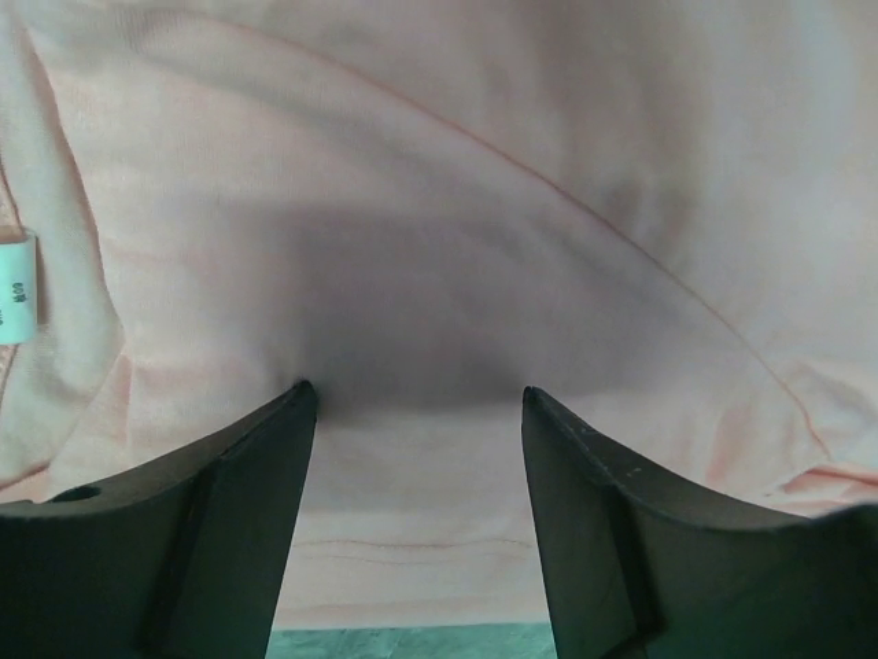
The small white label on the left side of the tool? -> yes
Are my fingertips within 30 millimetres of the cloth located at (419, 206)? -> no
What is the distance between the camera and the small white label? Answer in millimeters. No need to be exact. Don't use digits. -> one hundred twenty-five millimetres
